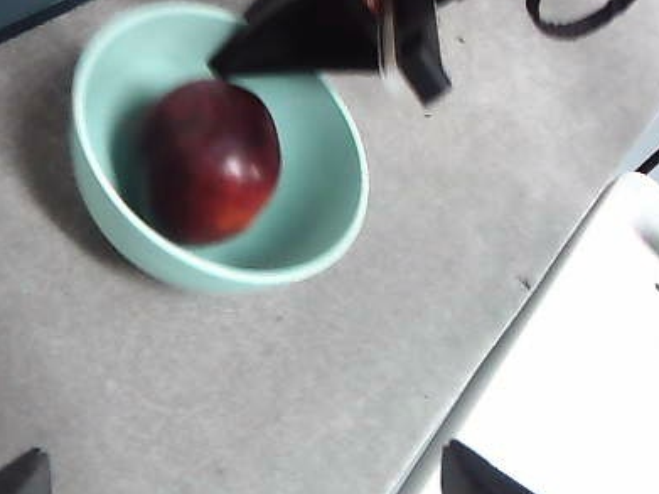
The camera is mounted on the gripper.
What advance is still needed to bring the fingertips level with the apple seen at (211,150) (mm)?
174 millimeters.

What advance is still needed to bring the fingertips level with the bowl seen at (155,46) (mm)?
219 millimeters.

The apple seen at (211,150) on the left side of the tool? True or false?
True.

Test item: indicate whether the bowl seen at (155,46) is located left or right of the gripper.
Left.

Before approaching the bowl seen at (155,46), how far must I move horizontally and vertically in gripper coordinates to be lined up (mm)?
38 millimeters to the left, 52 millimeters up.

